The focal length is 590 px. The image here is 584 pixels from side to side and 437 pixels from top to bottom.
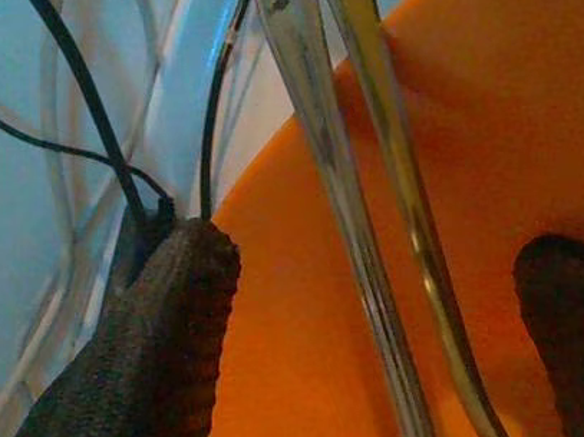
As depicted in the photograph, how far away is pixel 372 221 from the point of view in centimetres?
10.3

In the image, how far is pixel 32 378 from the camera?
37.7cm

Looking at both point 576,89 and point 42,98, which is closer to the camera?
point 576,89

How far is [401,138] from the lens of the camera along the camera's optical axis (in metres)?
0.095

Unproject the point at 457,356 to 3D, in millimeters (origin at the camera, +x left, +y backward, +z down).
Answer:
(-28, -98, 24)

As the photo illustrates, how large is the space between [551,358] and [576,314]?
0.46 inches

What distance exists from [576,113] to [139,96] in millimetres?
305

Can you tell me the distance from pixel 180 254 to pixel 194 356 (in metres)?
0.017

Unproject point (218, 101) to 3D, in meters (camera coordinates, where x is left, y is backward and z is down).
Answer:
(0.041, -0.332, -0.066)

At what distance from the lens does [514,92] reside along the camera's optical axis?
0.089m

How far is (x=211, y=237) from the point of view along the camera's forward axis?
0.097 meters

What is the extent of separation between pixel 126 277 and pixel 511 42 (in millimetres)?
283

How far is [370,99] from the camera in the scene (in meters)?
0.094

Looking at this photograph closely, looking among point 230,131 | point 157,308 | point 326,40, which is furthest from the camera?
point 230,131

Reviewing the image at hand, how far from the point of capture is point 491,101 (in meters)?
0.091

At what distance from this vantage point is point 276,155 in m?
0.109

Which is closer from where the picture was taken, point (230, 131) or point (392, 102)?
point (392, 102)

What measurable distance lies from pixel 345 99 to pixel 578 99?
0.037 meters

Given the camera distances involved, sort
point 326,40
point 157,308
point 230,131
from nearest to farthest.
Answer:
point 157,308 → point 326,40 → point 230,131

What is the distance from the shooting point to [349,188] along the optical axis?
100mm

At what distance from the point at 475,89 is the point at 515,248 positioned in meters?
0.028

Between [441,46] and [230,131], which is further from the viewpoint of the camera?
[230,131]

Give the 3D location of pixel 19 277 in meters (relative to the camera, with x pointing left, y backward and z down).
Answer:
(0.162, -0.356, 0.035)
